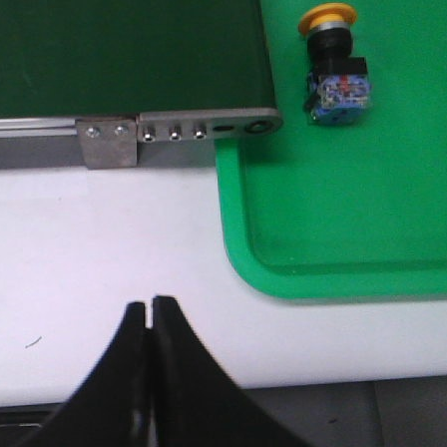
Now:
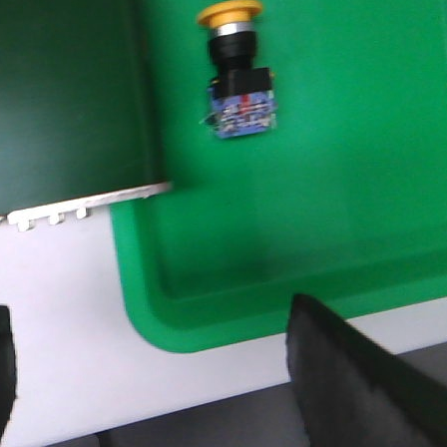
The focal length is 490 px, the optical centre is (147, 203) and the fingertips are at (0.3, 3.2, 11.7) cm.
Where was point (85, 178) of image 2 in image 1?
[208, 93]
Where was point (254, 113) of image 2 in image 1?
[353, 91]
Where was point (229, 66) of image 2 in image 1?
[328, 55]
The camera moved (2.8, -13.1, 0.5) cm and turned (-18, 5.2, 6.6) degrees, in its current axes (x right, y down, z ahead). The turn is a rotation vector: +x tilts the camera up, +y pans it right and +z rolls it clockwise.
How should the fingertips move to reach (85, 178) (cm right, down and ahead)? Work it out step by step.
Same point in image 1: (208, 93)
Lens distortion: small
Corrected for the turn = (208, 93) rotated by (18, -5.2, -6.6) degrees = (144, -91)
Disparity in y = -91 - 178 = -269 px
Pixels from centre = -91 - 203 = -294 px
Depth = (focal length * move down - pixels from centre * move ahead) / disparity = (490 * (-13.1) - (-294) * 0.5) / (-269) = (-6419 - (-147)) / (-269) = -6272 / (-269) = 23.3 cm
Right of the camera = (x - centre x) * depth / focal length = (85 - 147) * 23.3 / 490 = -2.9 cm
Down from the camera = (y - centre y) * depth / focal length = (178 - 203) * 23.3 / 490 = -1.2 cm
From the fingertips = (right, down, depth) - fingertips = (-2.9, -1.2, 23.3) - (0.3, 3.2, 11.7) = (-3.2, -4.4, 11.6) cm
Between the fingers? no
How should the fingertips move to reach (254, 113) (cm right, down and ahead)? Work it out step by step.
Same point in image 1: (353, 91)
Lens distortion: small
Corrected for the turn = (353, 91) rotated by (18, -5.2, -6.6) degrees = (302, -107)
Disparity in y = -107 - 113 = -220 px
Pixels from centre = -107 - 203 = -310 px
Depth = (focal length * move down - pixels from centre * move ahead) / disparity = (490 * (-13.1) - (-310) * 0.5) / (-220) = (-6419 - (-155)) / (-220) = -6264 / (-220) = 28.5 cm
Right of the camera = (x - centre x) * depth / focal length = (254 - 147) * 28.5 / 490 = 6.2 cm
Down from the camera = (y - centre y) * depth / focal length = (113 - 203) * 28.5 / 490 = -5.2 cm
From the fingertips = (right, down, depth) - fingertips = (6.2, -5.2, 28.5) - (0.3, 3.2, 11.7) = (5.9, -8.4, 16.8) cm
Between the fingers? no
